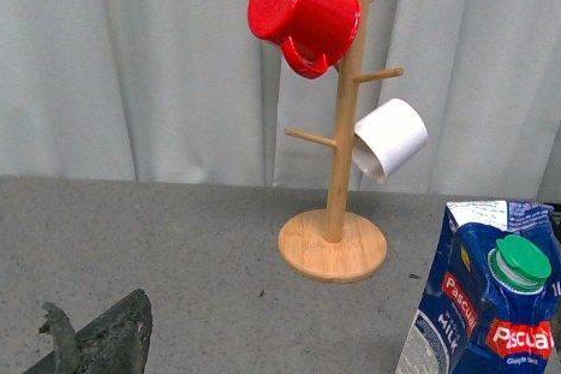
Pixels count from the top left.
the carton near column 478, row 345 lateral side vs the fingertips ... Right.
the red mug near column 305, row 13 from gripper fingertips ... 33 centimeters.
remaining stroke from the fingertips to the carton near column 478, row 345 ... 12 centimeters.
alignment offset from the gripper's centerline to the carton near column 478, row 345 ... Right 9 centimeters, then down 12 centimeters.
